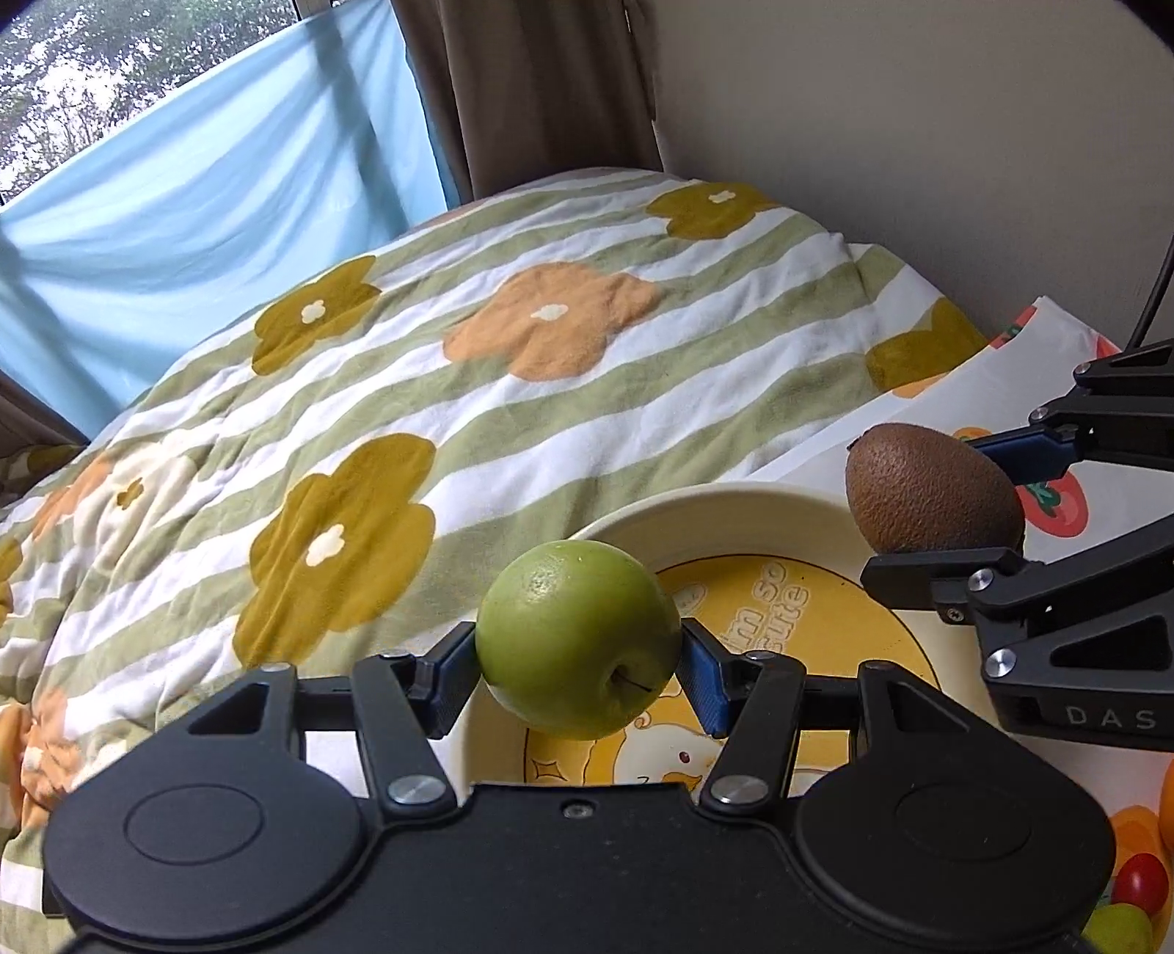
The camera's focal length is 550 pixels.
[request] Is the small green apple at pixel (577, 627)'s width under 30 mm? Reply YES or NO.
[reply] NO.
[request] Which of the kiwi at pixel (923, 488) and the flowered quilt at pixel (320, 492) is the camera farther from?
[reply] That's the flowered quilt.
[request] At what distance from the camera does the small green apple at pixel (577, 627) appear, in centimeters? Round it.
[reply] Maybe 12 cm.
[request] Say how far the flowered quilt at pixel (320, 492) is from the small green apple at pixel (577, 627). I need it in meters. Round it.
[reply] Best guess: 0.54 m.
